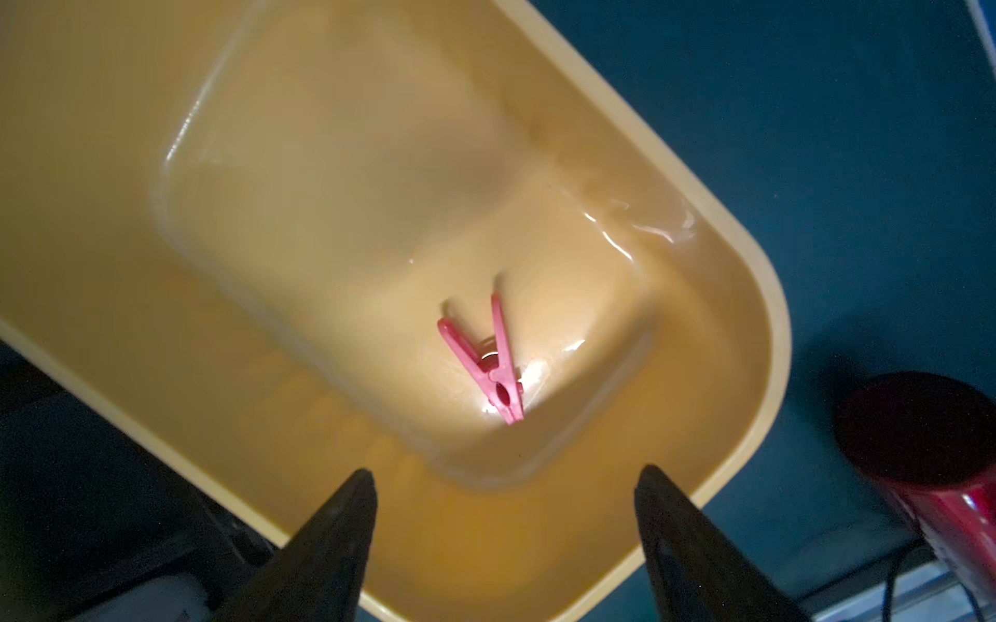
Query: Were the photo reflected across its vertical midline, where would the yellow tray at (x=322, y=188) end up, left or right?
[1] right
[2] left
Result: [1] right
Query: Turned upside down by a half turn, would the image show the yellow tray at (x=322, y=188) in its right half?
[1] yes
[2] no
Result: [1] yes
